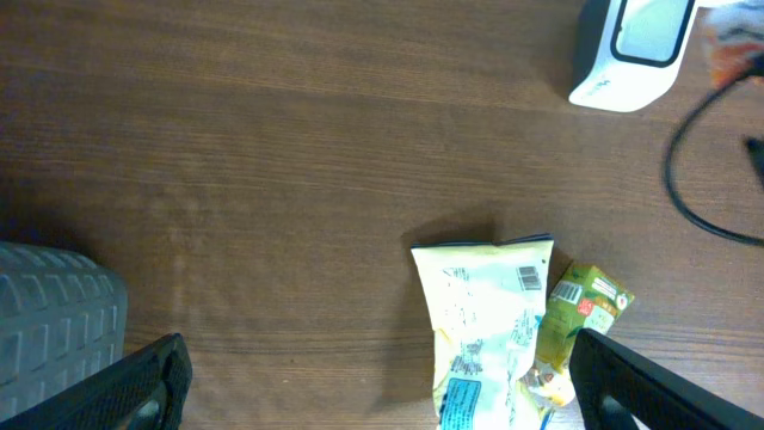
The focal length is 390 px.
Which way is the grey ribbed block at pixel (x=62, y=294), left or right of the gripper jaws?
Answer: Left.
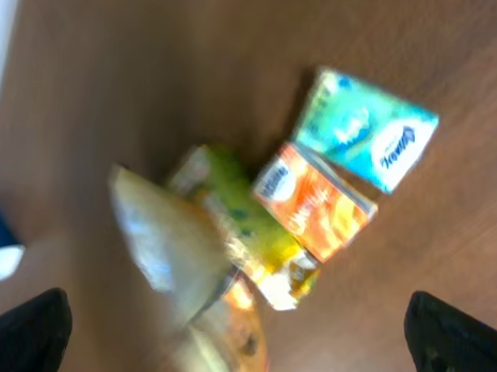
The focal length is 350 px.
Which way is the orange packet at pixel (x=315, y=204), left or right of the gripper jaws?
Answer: Right.
